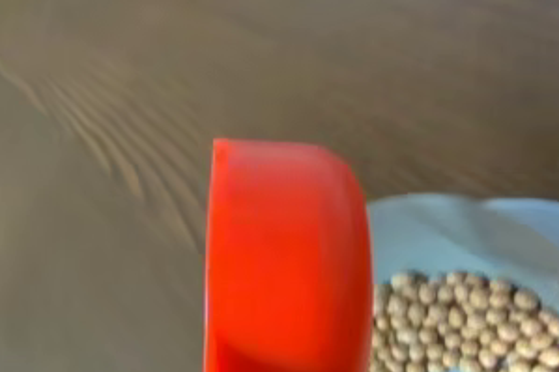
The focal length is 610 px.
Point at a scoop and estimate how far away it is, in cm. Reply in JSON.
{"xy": [286, 223], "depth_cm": 10.6}
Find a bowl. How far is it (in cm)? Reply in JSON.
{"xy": [436, 232], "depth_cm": 19.1}
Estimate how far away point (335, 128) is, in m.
0.337
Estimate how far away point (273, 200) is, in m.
0.108
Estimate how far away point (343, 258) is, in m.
0.105
